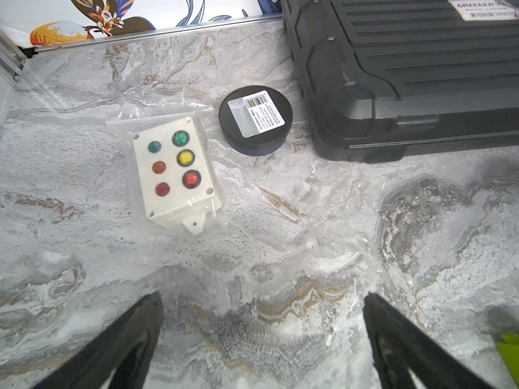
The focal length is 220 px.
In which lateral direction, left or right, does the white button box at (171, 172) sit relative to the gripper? In this image, the white button box at (171, 172) sits on the gripper's left.
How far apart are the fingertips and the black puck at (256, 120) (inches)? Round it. The black puck at (256, 120) sits 7 in from the gripper's fingertips.
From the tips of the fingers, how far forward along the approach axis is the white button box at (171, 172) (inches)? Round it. Moving straight along its axis, the tool tip reaches the level of the white button box at (171, 172) after 4 in.
